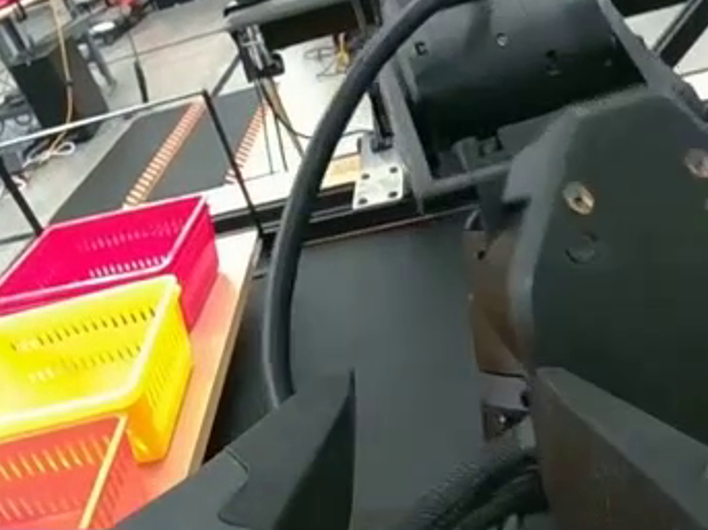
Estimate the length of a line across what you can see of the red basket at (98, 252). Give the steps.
True span ≈ 15.9 cm
Opposite edges: (24, 251), (218, 263)
Span in pixels = √((218 − 24)² + (263 − 251)²) = 194 px
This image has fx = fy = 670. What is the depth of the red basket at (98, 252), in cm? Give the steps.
Depth = focal length × true span / span in pixels = 670 × 15.9 / 194 = 54.9 cm
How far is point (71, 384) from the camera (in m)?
0.474
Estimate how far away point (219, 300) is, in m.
0.539
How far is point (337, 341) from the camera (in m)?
0.520
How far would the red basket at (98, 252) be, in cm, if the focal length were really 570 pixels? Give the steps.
Depth = focal length × true span / span in pixels = 570 × 15.9 / 194 = 46.7 cm
